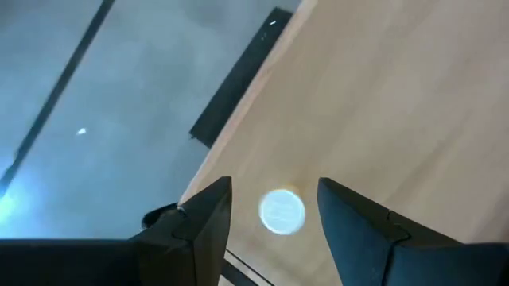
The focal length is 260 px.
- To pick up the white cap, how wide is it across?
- I'd say 27 millimetres.
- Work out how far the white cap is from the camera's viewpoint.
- 154 millimetres.
